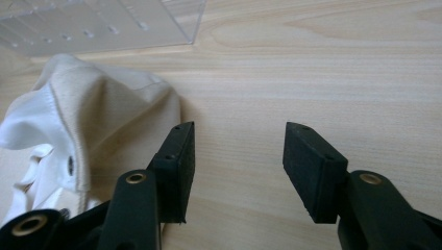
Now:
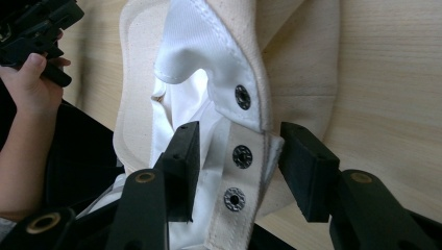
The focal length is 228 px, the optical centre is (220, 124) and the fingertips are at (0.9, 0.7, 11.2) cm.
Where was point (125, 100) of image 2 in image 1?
out of view
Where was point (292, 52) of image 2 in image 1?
[139, 145]
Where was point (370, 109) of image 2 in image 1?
[203, 196]
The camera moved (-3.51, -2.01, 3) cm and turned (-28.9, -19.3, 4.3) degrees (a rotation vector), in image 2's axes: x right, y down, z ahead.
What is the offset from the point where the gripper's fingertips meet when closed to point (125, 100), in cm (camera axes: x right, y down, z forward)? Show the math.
Match in image 1: out of view, so can't triangulate
Depth by eye ≈ 26.7 cm
Right of the camera = (x − centre x) × depth / focal length = (125 − 220) × 26.7 / 228 = -11.1 cm
Down from the camera = (y − centre y) × depth / focal length = (100 − 124) × 26.7 / 228 = -2.8 cm
Offset = (right, down, depth) − fingertips = (-11.1, -2.8, 26.7) − (0.9, 0.7, 11.2) = (-12.0, -3.5, 15.5) cm
Is that point where the fingertips would close? no
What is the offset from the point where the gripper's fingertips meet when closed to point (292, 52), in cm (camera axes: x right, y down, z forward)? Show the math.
Match in image 1: (139, 145)
Lens distortion: small
Without the rotation = (139, 145) rotated by (28.9, 19.3, -4.3) degrees = (215, 29)
Disparity in x = 215 − 292 = -77 px
Pixels from centre = 215 − 220 = -5 px
Depth = (focal length × move right − pixels from centre × move ahead) / disparity = (228 × (-3.51) − (-5) × 3) / (-77) = (-800.28 − (-15)) / (-77) = -785.28 / (-77) = 10.2 cm
Right of the camera = (x − centre x) × depth / focal length = (292 − 220) × 10.2 / 228 = 3.2 cm
Down from the camera = (y − centre y) × depth / focal length = (52 − 124) × 10.2 / 228 = -3.2 cm
Offset = (right, down, depth) − fingertips = (3.2, -3.2, 10.2) − (0.9, 0.7, 11.2) = (2.3, -3.9, -1.0) cm
Is that point where the fingertips would close? no
